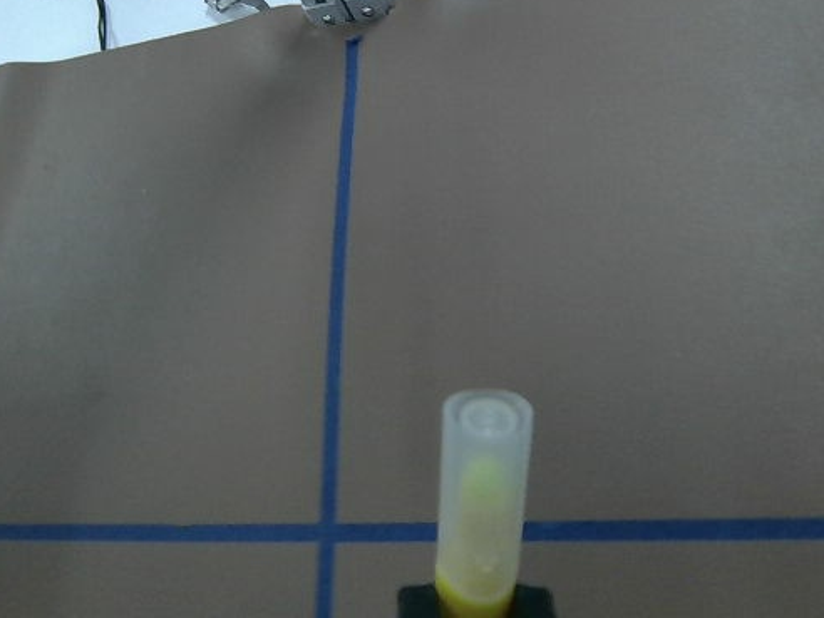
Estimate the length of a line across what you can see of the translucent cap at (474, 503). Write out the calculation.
Actual size: about 1.7 cm
Endpoints: (439, 502), (522, 506)
Size in pixels = sqrt((522 - 439)^2 + (506 - 502)^2) = 83 px
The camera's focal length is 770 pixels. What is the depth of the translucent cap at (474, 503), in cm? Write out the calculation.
Distance = focal length * actual size / size in pixels = 770 * 1.7 / 83 = 15.8 cm
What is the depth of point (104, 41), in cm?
89.8
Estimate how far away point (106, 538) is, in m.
0.477
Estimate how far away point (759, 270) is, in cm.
42.3
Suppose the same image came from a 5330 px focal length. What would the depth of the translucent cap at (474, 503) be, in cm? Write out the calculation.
Distance = focal length * actual size / size in pixels = 5330 * 1.7 / 83 = 109.2 cm
